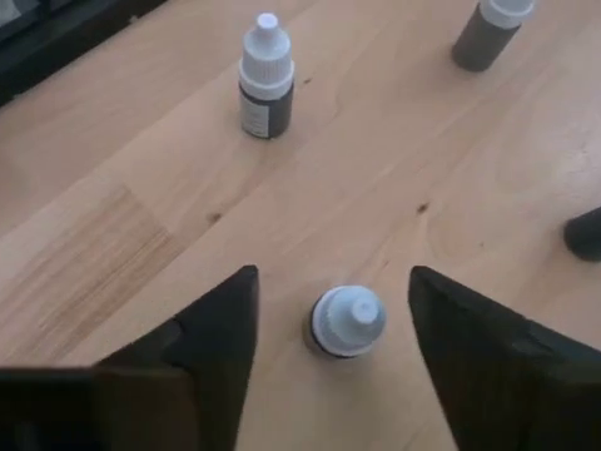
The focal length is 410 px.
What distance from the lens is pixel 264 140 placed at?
0.159 metres

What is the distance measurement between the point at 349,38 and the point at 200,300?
0.479 ft

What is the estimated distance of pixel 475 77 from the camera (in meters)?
0.180

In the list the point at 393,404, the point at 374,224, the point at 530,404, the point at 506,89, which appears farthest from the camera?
the point at 506,89

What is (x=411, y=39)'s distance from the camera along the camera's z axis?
185 mm

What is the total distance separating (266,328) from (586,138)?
15.4 cm

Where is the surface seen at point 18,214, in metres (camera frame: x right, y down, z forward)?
(-0.099, -0.004, 0.140)

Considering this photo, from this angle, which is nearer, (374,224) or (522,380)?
(522,380)

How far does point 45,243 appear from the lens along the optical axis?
137 mm

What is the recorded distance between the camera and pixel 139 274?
0.136 m

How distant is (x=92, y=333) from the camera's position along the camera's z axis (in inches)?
5.05

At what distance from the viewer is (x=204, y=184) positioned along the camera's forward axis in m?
0.150

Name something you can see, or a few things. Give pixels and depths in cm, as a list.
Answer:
- food coloring bottle (346, 322): 9.7 cm

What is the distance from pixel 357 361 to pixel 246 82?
3.82 inches

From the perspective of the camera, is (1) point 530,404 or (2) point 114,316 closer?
(1) point 530,404

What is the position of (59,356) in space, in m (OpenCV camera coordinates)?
(-0.075, 0.041, 0.125)

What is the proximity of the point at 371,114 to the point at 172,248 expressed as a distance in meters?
0.095

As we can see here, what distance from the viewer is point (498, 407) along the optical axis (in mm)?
71
